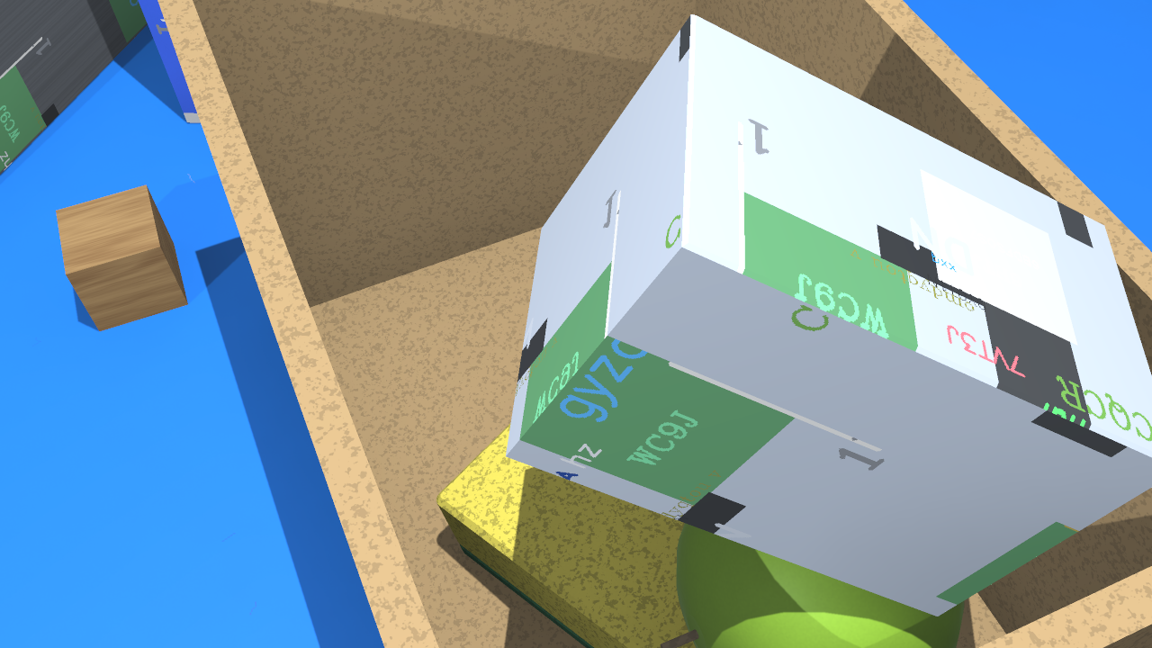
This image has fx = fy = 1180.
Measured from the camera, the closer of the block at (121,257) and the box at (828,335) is the box.
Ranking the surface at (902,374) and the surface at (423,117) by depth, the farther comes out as the surface at (423,117).
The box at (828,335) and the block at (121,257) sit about 349 millimeters from each other.
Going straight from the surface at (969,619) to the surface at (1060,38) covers 324 millimeters.
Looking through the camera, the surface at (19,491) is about 453 millimeters away.
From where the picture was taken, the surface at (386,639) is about 232 millimeters away.
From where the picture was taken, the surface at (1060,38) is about 590 millimeters away.
